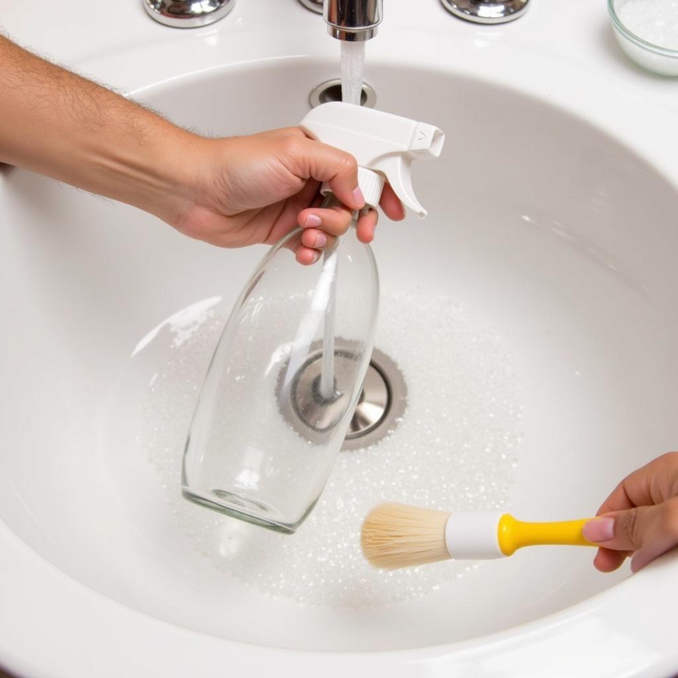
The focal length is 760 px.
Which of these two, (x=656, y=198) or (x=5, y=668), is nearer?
(x=5, y=668)

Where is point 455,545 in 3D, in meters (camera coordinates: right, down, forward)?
(0.06, 0.11, 0.39)

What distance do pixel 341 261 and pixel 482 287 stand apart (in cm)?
17

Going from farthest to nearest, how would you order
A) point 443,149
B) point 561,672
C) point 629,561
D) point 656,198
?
point 443,149
point 656,198
point 629,561
point 561,672

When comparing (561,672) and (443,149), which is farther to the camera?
(443,149)

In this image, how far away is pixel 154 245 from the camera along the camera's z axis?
23.6 inches

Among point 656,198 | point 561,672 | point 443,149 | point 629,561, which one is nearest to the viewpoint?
point 561,672

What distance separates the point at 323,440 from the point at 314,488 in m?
0.03

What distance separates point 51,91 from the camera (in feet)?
1.58

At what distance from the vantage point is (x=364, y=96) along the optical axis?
1.89ft

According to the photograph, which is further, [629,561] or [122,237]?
[122,237]

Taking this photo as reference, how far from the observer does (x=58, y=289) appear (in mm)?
533

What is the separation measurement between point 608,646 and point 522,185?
37 centimetres

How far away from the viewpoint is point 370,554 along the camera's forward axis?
1.46 ft

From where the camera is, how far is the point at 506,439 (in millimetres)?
562

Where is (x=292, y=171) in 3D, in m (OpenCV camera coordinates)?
(-0.03, -0.10, 0.46)

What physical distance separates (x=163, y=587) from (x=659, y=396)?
0.34m

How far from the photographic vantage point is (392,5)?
59 cm

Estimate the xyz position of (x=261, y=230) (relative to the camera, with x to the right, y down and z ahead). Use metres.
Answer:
(-0.06, -0.08, 0.56)

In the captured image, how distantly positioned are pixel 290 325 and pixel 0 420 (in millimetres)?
185

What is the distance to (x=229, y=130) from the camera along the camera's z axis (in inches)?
23.5

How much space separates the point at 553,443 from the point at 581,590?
0.46 feet

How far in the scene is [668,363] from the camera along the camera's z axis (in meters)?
0.50
